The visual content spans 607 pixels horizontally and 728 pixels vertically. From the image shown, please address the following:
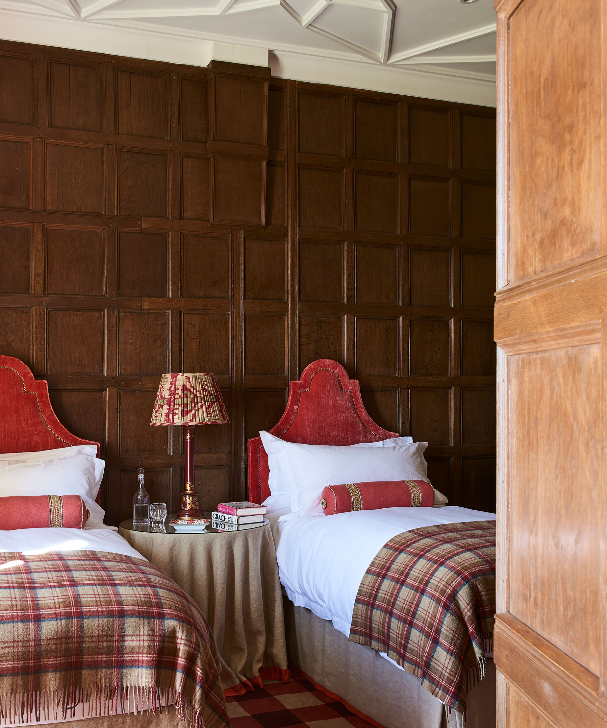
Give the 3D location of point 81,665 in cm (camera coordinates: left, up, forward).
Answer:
(62, -85, 210)

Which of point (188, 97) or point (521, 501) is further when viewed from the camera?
point (188, 97)

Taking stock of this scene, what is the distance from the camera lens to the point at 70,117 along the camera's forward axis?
153 inches

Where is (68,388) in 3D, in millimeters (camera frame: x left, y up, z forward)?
(1222, -125, 3859)

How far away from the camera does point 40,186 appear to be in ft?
12.5

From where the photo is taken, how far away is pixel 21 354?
3783 mm

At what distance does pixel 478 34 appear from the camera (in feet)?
13.3

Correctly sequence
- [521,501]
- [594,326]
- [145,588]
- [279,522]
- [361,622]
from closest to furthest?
1. [594,326]
2. [521,501]
3. [145,588]
4. [361,622]
5. [279,522]

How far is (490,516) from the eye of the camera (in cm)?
345

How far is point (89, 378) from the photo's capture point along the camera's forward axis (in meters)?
3.89

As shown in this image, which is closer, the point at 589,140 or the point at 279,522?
the point at 589,140

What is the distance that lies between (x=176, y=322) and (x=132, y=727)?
227cm

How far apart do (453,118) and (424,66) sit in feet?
1.23

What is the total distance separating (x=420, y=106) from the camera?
4.59 m

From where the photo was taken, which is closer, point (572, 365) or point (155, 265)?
point (572, 365)

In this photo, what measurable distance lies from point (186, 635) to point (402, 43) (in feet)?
11.2

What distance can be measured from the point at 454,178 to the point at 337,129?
0.83 metres

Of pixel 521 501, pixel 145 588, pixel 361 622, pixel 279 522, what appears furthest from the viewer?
pixel 279 522

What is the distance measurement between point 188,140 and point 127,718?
2.98 metres

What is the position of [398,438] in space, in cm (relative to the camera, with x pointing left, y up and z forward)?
(-55, -43, 431)

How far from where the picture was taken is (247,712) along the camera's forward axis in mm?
3104

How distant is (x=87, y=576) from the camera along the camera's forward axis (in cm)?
237

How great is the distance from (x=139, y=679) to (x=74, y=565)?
505 millimetres
